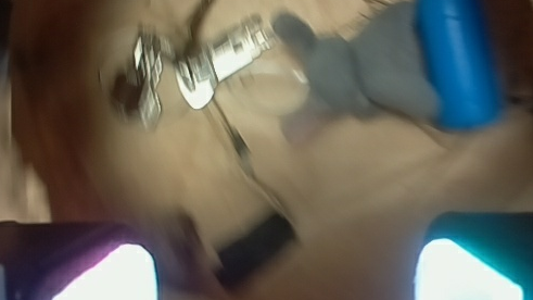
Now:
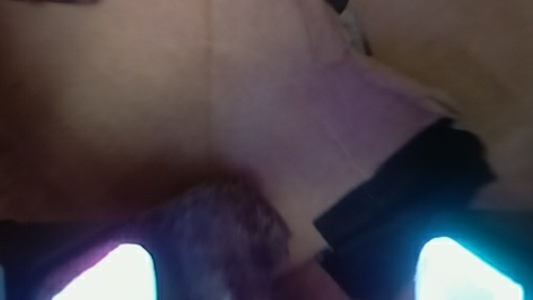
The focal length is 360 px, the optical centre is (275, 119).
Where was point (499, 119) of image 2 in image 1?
[297, 213]
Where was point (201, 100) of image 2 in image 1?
[175, 173]
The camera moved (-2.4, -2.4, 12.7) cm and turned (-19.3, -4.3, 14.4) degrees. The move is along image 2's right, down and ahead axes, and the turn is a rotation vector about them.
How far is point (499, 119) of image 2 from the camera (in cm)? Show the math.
In image 1: (297, 213)
Lens distortion: too large to triangulate
Estimated depth ≈ 8.8 cm
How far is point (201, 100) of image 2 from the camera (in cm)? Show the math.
In image 1: (175, 173)
Lens distortion: small
Corrected for the turn = (175, 173) rotated by (19.3, 4.3, -14.4) degrees = (205, 71)
Shift in y = 71 − 100 = -29 px
Pixels from centre = 71 − 119 = -48 px
Depth = (focal length × move down − pixels from centre × move ahead) ÷ shift = (360 × (-2.4) − (-48) × 12.7) ÷ (-29) = (-864 − (-609.6)) ÷ (-29) = -254.4 ÷ (-29) = 8.8 cm
